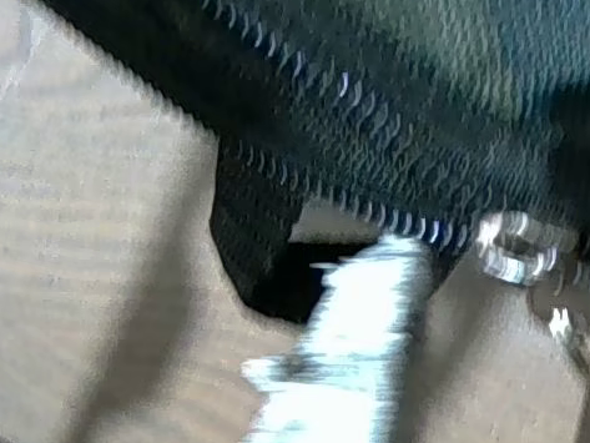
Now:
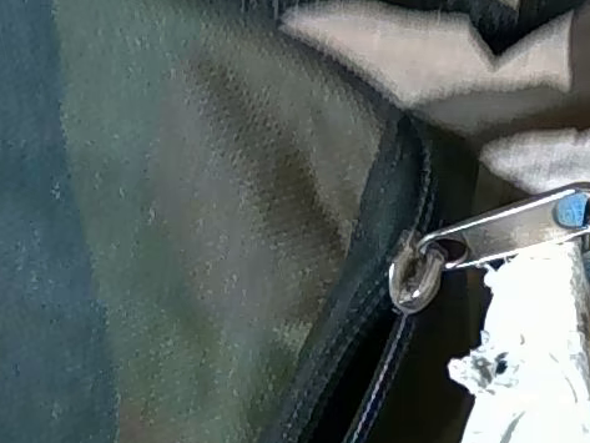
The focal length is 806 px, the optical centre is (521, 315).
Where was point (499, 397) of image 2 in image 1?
on the gripper
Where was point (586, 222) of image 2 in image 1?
moved
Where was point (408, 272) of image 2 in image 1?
moved
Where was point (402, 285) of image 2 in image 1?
moved
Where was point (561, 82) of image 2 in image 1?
out of view
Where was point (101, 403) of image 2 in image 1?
out of view
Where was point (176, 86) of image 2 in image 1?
out of view
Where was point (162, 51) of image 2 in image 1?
out of view
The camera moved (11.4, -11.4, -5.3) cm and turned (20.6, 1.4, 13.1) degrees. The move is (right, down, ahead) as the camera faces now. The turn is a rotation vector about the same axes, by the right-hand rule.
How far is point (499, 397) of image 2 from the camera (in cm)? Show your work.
Match in image 1: it moves with the camera, so can't triangulate
Depth by eye ≈ 9.1 cm
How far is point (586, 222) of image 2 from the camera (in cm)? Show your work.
Match in image 1: it moved, so can't triangulate
Depth by eye ≈ 10.9 cm
